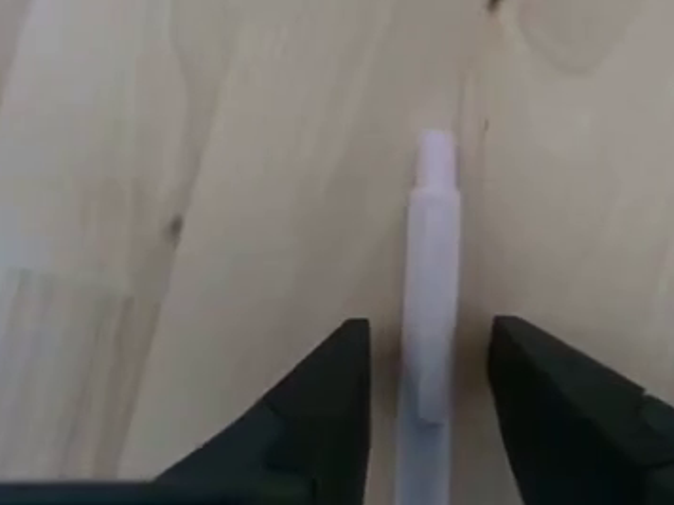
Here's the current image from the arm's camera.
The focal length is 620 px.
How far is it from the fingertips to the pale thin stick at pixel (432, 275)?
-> 1.4 centimetres
